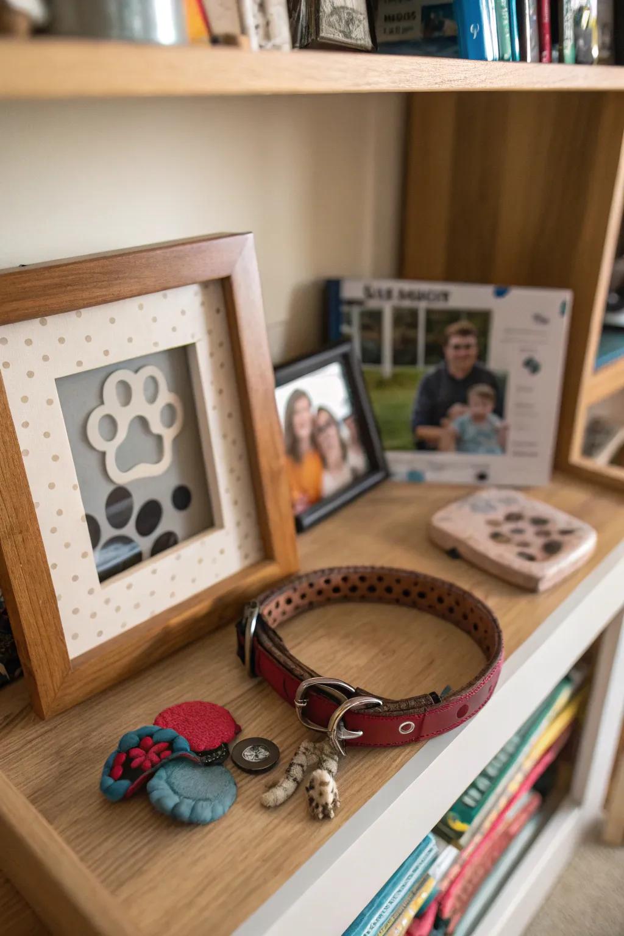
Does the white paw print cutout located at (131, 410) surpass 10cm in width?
No
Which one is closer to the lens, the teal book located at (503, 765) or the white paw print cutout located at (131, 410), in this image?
The white paw print cutout
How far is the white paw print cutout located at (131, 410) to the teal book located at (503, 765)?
13.1in
